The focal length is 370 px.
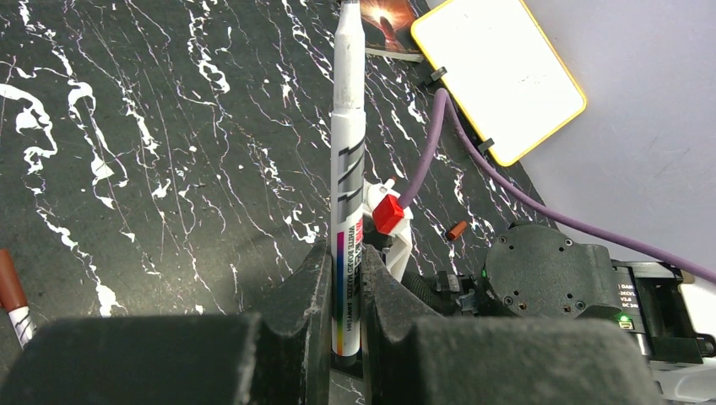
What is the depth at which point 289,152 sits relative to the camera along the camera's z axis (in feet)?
1.375

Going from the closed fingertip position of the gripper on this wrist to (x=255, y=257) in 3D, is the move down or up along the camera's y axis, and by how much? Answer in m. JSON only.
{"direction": "down", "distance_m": 0.031}

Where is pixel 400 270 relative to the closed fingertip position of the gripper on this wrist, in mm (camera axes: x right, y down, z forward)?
(34, 24, 92)

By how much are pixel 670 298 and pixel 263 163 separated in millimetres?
360

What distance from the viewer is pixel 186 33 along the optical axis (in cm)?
39.8

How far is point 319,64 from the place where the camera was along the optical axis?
1.645 ft

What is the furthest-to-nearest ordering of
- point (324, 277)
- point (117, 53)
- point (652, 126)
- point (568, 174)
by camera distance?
point (568, 174) > point (652, 126) > point (117, 53) > point (324, 277)

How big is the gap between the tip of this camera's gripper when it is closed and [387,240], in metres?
0.085

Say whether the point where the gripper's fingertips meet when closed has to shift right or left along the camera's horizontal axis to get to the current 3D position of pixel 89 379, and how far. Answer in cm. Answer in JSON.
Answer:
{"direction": "left", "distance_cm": 2.0}

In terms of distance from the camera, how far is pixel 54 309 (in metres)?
0.255

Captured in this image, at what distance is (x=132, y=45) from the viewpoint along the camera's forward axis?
357 mm

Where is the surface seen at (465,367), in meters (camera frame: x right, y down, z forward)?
(0.010, 0.014, 0.031)

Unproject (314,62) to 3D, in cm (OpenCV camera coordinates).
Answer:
(-5.0, -19.5, 49.7)

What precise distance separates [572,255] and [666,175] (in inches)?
23.44

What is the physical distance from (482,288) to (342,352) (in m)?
0.117

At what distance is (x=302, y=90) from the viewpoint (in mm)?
466

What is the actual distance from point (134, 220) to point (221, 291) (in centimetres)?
9.4

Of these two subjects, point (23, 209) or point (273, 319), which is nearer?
point (273, 319)

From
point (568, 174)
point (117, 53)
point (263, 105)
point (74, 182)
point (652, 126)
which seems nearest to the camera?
point (74, 182)

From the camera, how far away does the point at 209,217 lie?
0.341 meters

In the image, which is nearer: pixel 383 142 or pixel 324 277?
pixel 324 277

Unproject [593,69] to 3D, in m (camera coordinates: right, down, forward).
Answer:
(0.430, -0.242, 0.639)

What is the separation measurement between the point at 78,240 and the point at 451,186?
18.65 inches

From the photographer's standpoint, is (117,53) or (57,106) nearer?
(57,106)

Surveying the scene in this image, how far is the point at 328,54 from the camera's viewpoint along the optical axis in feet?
1.707

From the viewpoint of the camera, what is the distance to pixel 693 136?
57.8cm

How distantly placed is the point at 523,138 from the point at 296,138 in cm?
42.3
